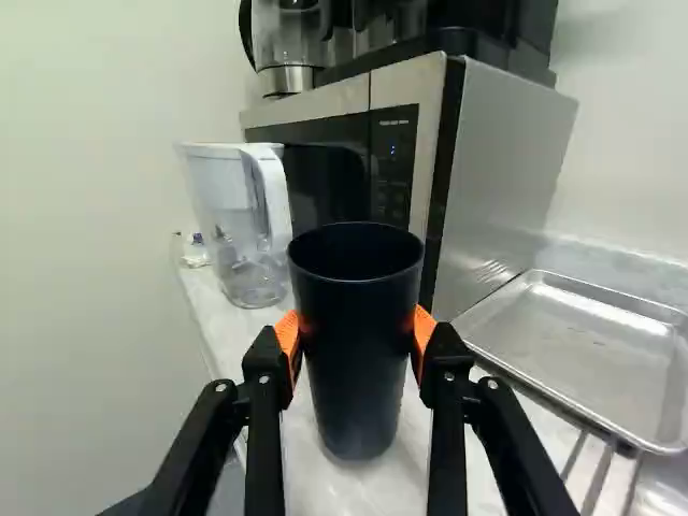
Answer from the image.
**Is the breadth of the black cup smaller than 39 mm? True or false?**
false

**What's your best estimate of how long the black cup is? Answer in a sentence.**
I make the black cup about 174 mm.

